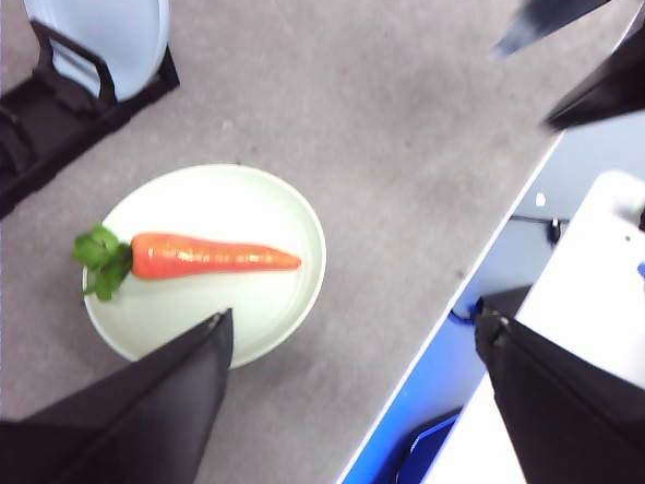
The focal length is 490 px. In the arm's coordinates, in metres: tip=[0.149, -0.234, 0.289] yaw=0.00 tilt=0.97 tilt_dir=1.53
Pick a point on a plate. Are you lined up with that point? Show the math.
Plate: pixel (267, 288)
Going straight down, the gripper lands at: (338, 483)
Offset right in the image ≈ -0.064 m
Offset up in the image ≈ 0.150 m
Image right, in the arm's axes = (cos(yaw), sin(yaw)) = (cos(0.00), sin(0.00)) = (1.000, 0.000)
Image up, in the arm's axes = (-sin(yaw), cos(yaw)) = (0.000, 1.000)
Move = offset right × image right + offset up × image up = -0.064 × (1.000, 0.000) + 0.150 × (0.000, 1.000) = (-0.064, 0.150) m
Target = tip + move = (0.149, -0.234) + (-0.064, 0.150) = (0.085, -0.084) m
Distance to move = √((-0.064)² + 0.150²) = 0.163 m
Lined up (within 0.02 m)? 0.163 ≥ 0.02, so no
